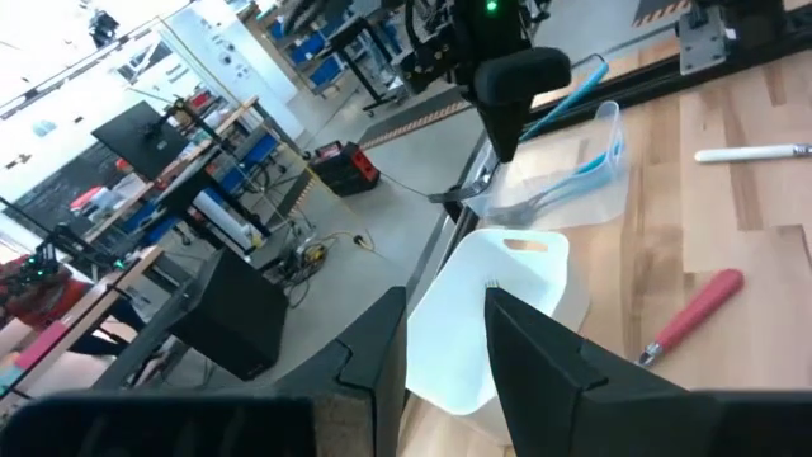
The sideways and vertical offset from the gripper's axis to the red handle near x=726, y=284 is 25.6 centimetres to the right and 10.3 centimetres down.
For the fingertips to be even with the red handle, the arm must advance 21.1 centimetres.
